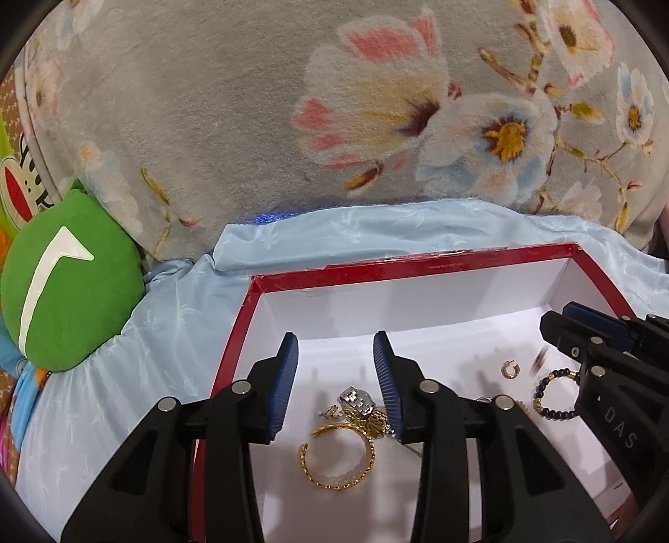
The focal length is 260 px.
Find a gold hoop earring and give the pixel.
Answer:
(510, 370)

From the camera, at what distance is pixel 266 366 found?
3.56 inches

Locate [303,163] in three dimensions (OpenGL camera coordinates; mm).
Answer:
(-38, 131, -289)

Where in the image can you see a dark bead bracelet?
(551,394)

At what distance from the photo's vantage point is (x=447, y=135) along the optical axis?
0.251 m

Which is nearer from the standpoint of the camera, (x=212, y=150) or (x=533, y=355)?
(x=533, y=355)

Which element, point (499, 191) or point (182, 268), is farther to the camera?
point (182, 268)

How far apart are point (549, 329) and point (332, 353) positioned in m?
0.189

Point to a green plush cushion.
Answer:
(62, 283)

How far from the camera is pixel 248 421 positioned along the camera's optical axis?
6.4cm

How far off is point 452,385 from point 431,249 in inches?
6.29

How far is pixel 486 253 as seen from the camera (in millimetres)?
190

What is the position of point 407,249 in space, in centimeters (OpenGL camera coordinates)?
(8.6, 2.6, -29.6)

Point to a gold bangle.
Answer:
(336, 457)

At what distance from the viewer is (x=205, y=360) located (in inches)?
9.45

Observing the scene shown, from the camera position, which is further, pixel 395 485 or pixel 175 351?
pixel 175 351

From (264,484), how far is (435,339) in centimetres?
20.4

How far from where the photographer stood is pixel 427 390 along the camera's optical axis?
7.3 cm

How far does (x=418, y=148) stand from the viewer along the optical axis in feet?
0.877

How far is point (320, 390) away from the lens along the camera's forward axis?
211 mm

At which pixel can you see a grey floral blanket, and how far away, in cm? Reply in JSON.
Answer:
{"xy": [334, 103], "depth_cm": 23.0}

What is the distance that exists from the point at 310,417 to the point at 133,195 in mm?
386
